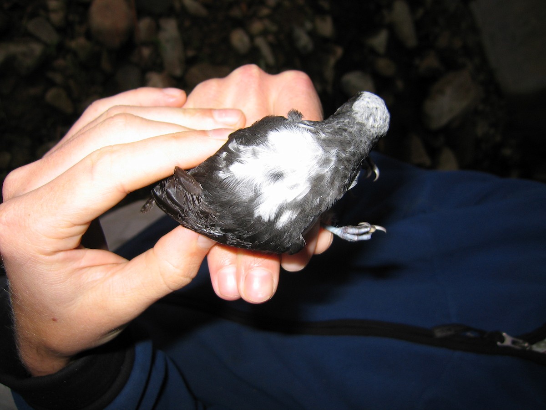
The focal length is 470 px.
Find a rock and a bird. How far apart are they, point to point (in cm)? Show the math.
Rock: at (449, 99), depth ≈ 61.0 cm
Bird: at (278, 178), depth ≈ 19.6 cm
Offset in the image plane ≈ 25.9 cm
Depth offset = 61.0 - 19.6 = 41.4 cm
Straight-line distance = √(offset in the image plane² + depth offset²) = √(25.9² + 41.4²) = 48.8 cm
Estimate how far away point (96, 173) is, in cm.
18.0
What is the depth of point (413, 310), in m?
0.271
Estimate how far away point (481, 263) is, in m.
0.285
